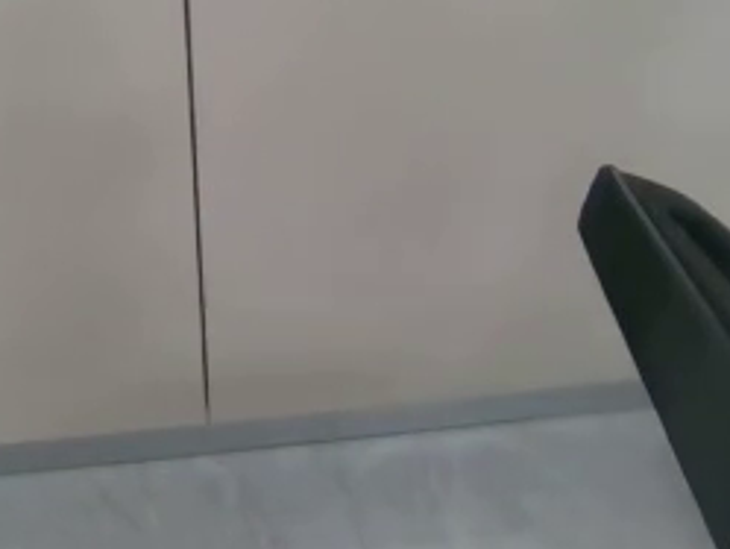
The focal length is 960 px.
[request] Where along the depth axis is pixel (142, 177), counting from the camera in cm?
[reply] 58.1 cm
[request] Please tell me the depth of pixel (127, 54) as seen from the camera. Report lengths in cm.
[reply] 52.0 cm
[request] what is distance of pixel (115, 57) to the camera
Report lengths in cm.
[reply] 51.9 cm
